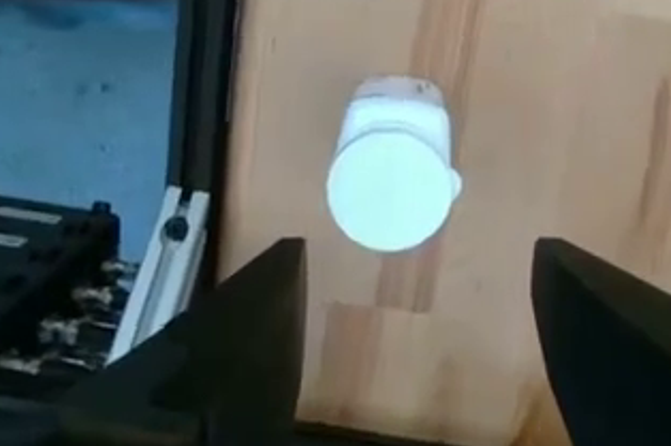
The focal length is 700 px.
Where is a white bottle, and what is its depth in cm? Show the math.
Location: (392, 178)
Opposite edges: (332, 164), (449, 164)
Size in the image = 449 − 332 = 117 px
Real size ≈ 3.6 cm
Distance from the camera = focal length × real size / size in the image = 700 × 3.6 / 117 = 21.5 cm
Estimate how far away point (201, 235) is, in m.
0.309
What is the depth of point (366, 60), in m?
0.291
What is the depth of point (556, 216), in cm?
29.8
